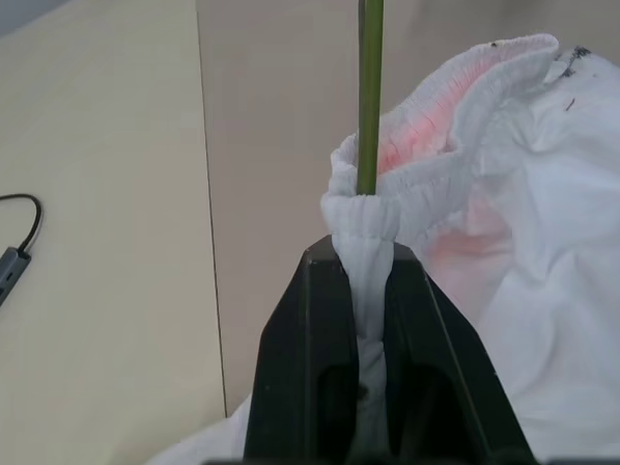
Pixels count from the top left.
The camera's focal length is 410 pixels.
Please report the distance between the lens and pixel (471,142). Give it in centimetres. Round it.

13 centimetres

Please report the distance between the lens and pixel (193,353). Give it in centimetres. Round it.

28 centimetres

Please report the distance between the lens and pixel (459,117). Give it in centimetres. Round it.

13 centimetres

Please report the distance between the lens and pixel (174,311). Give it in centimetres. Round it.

30 centimetres

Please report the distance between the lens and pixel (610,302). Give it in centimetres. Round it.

18 centimetres

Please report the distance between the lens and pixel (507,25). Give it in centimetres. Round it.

30 centimetres

